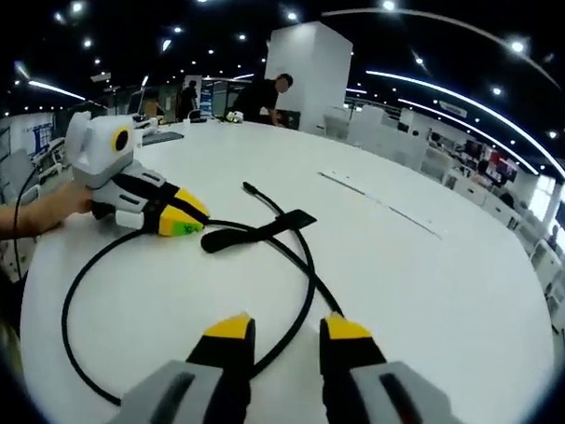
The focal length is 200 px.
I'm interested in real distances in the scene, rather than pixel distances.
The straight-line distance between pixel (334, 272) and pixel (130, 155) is 0.272 m.
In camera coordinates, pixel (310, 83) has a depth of 2.512 m.
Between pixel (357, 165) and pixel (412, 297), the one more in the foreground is pixel (412, 297).
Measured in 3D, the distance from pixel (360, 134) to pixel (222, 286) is 1.142 m.
